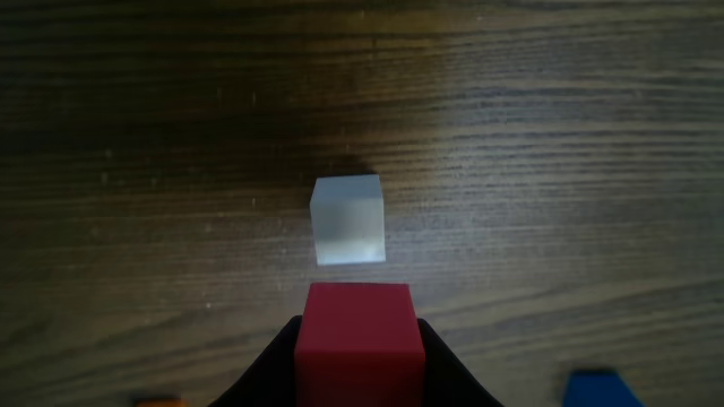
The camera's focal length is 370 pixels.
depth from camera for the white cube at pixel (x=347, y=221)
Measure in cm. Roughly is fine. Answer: 13 centimetres
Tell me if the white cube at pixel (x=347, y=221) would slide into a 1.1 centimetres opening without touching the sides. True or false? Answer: false
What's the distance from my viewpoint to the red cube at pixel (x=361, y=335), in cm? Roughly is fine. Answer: 8 centimetres
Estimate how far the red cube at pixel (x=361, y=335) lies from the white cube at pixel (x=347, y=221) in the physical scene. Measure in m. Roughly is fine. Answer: 0.06 metres
